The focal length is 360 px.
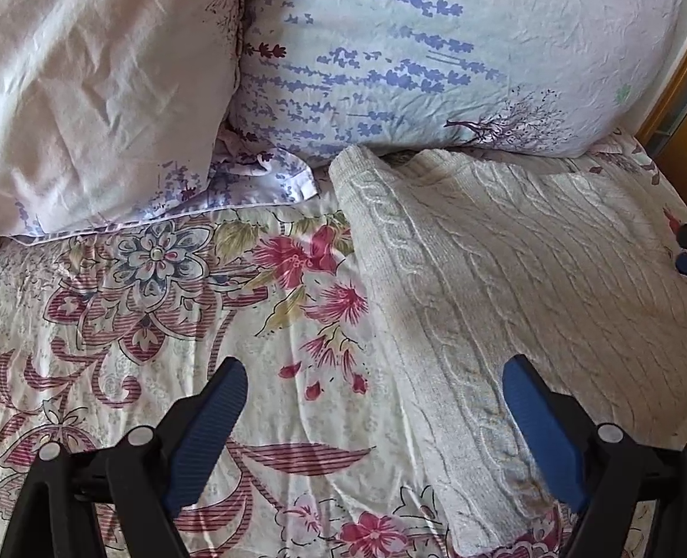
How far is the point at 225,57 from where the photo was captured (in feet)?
0.548

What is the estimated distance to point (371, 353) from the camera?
0.187m

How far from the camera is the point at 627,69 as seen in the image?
190 mm

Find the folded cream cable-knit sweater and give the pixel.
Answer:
(525, 295)

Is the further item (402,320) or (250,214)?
(250,214)

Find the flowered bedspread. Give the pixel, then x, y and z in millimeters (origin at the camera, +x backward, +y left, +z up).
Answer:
(102, 354), at (-166, 136, -43)

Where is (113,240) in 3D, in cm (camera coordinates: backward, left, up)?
(-20.6, 15.5, 2.4)

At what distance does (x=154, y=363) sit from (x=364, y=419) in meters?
0.112

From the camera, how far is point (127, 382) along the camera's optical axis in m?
0.160

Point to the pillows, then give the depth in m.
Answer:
[437,31], 0.170 m

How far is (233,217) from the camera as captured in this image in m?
0.227

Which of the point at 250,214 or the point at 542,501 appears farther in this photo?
the point at 250,214

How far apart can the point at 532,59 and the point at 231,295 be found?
0.797ft

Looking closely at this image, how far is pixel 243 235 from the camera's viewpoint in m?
0.219

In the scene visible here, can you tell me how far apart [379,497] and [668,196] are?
53.2 cm

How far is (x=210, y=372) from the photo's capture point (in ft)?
0.562

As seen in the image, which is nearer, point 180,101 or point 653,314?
point 180,101

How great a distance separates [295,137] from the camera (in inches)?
8.94

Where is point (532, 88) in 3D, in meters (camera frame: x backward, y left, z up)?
(-0.207, -0.133, 0.137)

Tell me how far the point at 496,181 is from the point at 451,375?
0.613ft
